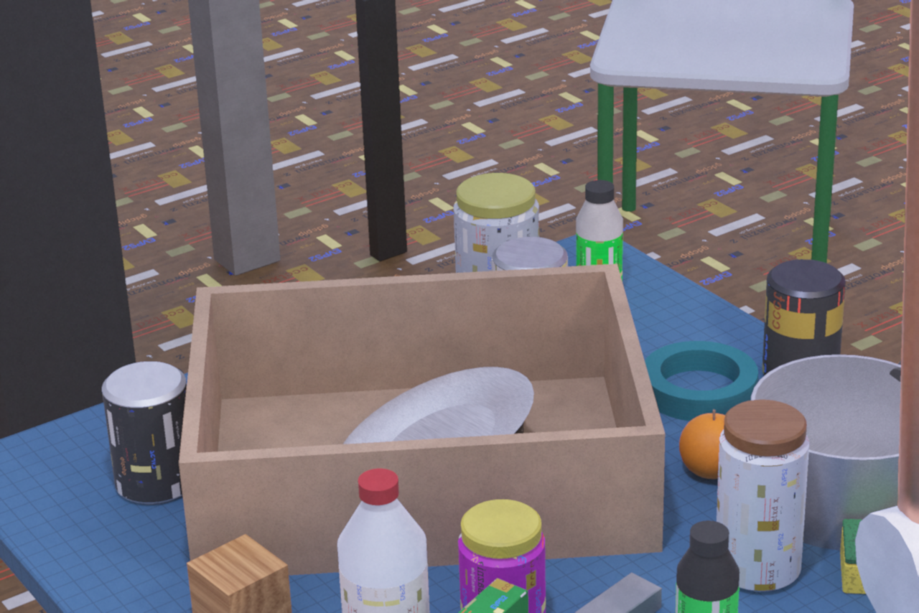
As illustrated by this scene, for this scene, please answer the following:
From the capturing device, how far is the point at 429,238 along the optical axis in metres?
3.925

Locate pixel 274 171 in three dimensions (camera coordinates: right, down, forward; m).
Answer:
(-0.385, -0.280, 4.209)

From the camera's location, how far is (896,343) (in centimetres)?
352.5

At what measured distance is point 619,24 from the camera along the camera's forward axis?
143.05 inches

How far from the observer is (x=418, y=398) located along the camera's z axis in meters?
1.876

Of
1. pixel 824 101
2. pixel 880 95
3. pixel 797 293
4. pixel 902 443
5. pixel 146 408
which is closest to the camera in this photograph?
pixel 902 443

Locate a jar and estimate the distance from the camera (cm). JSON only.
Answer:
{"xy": [764, 491], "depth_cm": 161.9}

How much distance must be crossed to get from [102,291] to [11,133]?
12.98 inches

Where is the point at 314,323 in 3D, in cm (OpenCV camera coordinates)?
(-13.8, 1.6, 192.5)

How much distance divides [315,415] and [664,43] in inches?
70.26

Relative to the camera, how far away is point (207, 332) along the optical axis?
1843mm

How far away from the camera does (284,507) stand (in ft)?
5.511

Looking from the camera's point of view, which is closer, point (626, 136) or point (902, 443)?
point (902, 443)

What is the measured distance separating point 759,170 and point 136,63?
153.0 centimetres

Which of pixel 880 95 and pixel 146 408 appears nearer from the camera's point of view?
pixel 146 408

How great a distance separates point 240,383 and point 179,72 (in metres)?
2.844

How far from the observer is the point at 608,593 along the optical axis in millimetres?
1643

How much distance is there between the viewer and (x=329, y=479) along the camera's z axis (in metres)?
1.670
